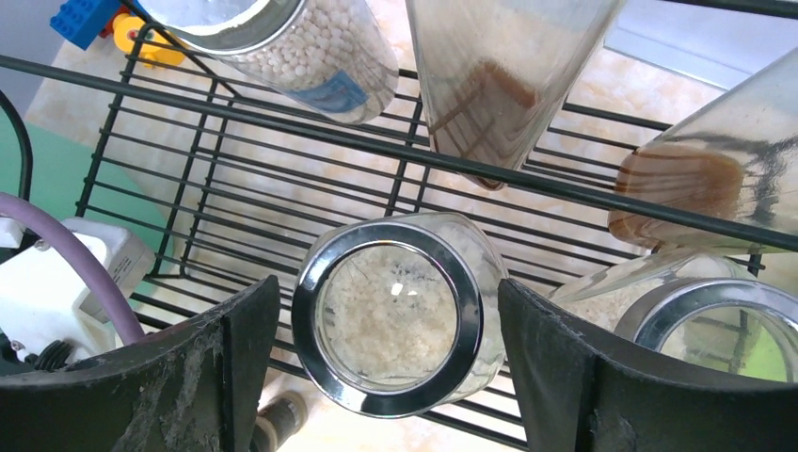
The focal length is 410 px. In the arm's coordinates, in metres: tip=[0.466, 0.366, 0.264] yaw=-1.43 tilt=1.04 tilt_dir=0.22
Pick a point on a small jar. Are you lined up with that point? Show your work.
Small jar: at (394, 310)
Spot straight below the gripper: (388, 284)
Gap right in the picture: about 0.003 m
Gap up in the picture: about -0.008 m
Picture right, in the arm's axes = (cos(yaw), sin(yaw)) = (cos(-1.43), sin(-1.43)) = (0.140, -0.990)
Picture up, in the arm's axes = (-sin(yaw), cos(yaw)) = (0.990, 0.140)
Move = gap right * picture right + gap up * picture up = 0.003 * (0.140, -0.990) + (-0.008) * (0.990, 0.140) = (-0.007, -0.004) m
Target = tip + move = (0.466, 0.366) + (-0.007, -0.004) = (0.459, 0.362) m
Distance to move = sqrt((-0.007)^2 + (-0.004)^2) = 0.008 m
Lined up (within 0.02 m)? 0.008 < 0.02, so yes
